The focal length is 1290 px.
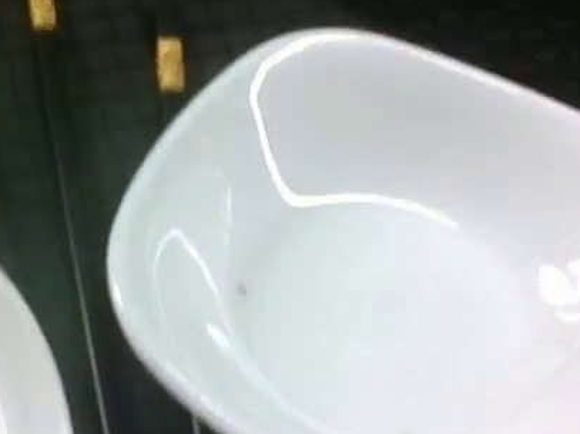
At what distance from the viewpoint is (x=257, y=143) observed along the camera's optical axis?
32.2 cm

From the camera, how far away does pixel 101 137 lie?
1.139ft

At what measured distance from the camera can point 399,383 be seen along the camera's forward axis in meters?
0.305

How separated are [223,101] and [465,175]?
0.211 ft

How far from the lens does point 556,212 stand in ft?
1.064

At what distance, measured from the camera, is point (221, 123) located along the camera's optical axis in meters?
0.317

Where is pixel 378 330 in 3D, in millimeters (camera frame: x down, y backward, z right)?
(27, -313, 21)

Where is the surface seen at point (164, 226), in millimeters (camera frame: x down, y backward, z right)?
(2, -297, -29)

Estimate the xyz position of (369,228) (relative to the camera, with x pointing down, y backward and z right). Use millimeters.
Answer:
(3, -330, 20)

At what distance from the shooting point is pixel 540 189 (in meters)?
0.327

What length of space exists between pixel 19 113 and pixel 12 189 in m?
0.028

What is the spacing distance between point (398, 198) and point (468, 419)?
64 millimetres

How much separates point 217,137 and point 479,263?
7.2 cm

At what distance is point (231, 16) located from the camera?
38.6 centimetres

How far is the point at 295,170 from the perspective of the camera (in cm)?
32.8

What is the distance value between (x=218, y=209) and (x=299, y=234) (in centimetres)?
2.4

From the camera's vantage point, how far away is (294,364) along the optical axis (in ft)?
0.991

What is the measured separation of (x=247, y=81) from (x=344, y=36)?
0.029m
